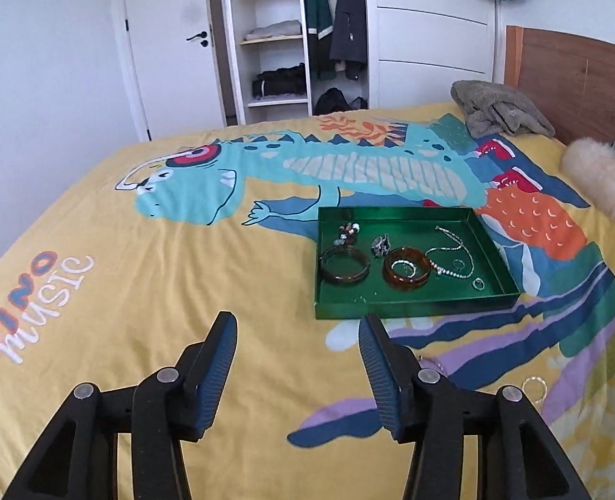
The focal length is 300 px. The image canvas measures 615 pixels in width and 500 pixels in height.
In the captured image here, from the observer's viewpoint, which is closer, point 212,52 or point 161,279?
point 161,279

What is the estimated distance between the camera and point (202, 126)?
196.2cm

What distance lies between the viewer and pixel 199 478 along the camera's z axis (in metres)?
0.23

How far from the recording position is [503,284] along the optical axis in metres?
0.39

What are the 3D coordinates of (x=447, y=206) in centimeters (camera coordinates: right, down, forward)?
(26.4, -7.9, 50.7)

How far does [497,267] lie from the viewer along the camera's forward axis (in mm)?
408

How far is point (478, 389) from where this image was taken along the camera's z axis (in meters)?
0.28

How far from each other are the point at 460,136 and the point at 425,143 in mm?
134

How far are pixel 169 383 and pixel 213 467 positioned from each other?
0.859 feet

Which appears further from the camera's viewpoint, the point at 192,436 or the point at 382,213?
the point at 382,213

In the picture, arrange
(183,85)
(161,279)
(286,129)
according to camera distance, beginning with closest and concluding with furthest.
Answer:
(161,279), (286,129), (183,85)

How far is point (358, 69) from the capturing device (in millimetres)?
1484

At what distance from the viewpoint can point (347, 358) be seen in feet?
1.11

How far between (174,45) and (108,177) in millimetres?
1396

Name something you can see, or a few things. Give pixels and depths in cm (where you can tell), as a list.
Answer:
- dark bangle (345, 267)
- yellow dinosaur cover (147, 298): 41.8 cm
- thin bead bracelet (534, 387)
- amber bangle (406, 275)
- silver necklace (452, 257)
- green tray (416, 304): 35.5 cm

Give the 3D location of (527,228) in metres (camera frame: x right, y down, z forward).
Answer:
(0.431, -0.038, 0.459)

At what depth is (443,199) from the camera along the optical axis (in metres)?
0.57

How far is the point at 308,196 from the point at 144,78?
2.15m
